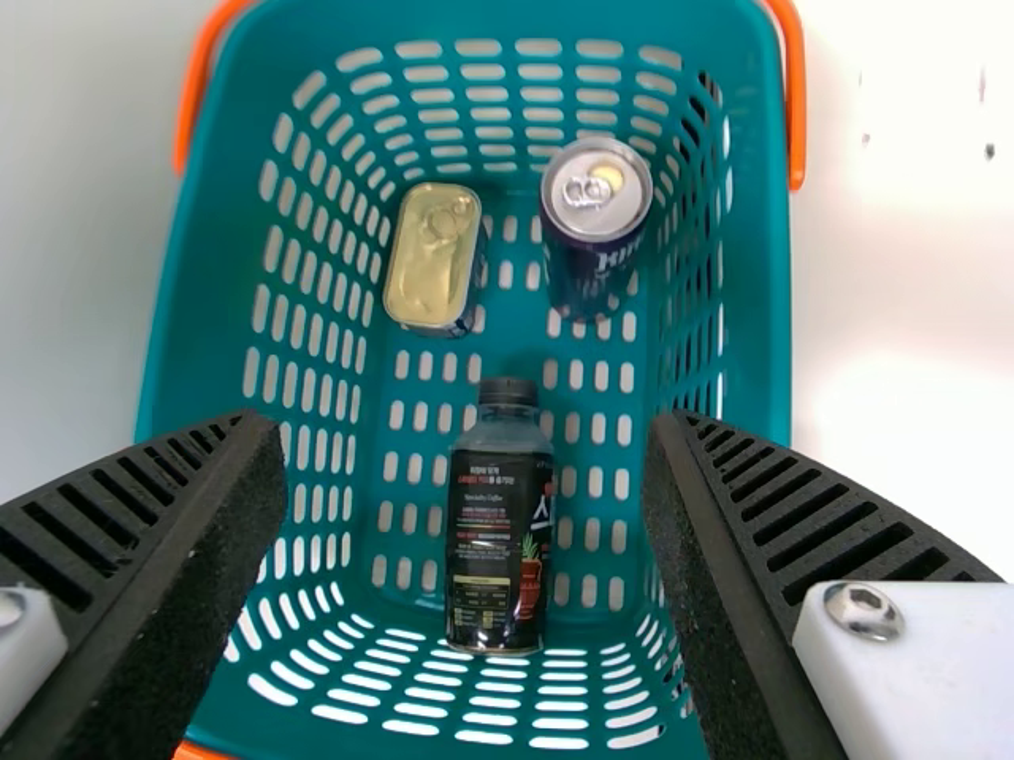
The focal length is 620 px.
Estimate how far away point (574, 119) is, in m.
0.399
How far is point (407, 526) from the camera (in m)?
0.439
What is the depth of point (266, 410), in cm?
33.6
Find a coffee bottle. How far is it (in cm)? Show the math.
Location: (501, 531)
Edge pixels: (496, 653), (503, 378)
Size in the image = √((503 - 496)² + (653 - 378)²) = 275 px
True size ≈ 16.2 cm
Distance from the camera = focal length × true size / size in the image = 620 × 16.2 / 275 = 36.5 cm
